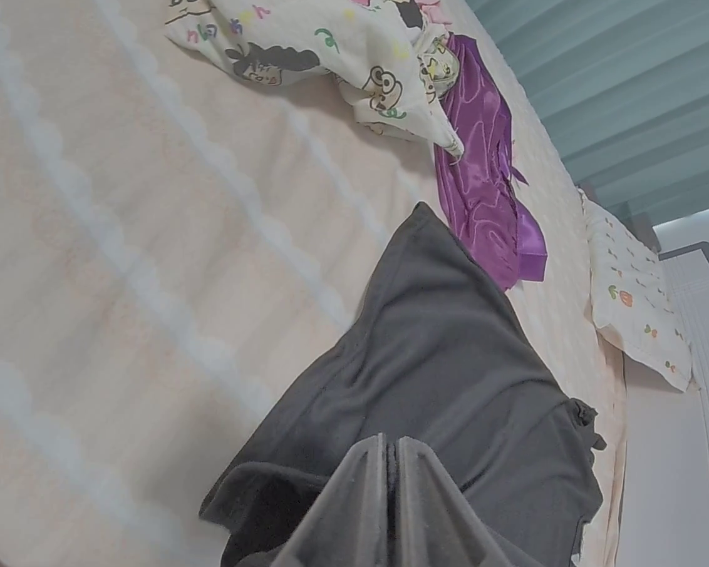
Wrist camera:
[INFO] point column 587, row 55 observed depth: 0.969 metres
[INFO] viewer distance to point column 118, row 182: 0.142 metres
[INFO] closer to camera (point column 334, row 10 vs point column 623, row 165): Point column 334, row 10
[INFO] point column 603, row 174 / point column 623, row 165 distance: 0.109 metres
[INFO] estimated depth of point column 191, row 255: 0.160 metres
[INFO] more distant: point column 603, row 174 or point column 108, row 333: Point column 603, row 174
